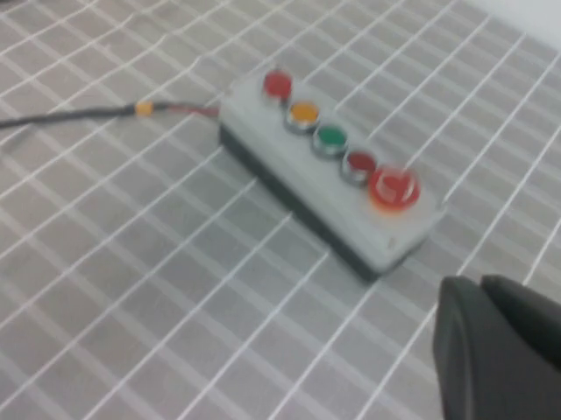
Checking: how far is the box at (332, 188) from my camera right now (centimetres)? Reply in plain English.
The z-distance from the camera to the box at (332, 188) is 41.3 centimetres.
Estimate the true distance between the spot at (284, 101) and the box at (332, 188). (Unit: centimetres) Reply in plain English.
Taking depth into account, the spot at (284, 101) and the box at (332, 188) are 9.0 centimetres apart.
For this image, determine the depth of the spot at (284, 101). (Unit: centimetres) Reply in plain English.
The distance between the lens and the spot at (284, 101) is 44.4 centimetres.
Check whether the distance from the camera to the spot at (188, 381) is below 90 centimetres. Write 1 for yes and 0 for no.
1
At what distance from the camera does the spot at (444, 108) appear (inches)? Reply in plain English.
Measured from the camera, the spot at (444, 108) is 22.5 inches away.
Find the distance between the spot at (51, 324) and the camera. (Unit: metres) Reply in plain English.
The z-distance from the camera to the spot at (51, 324) is 0.397 metres.
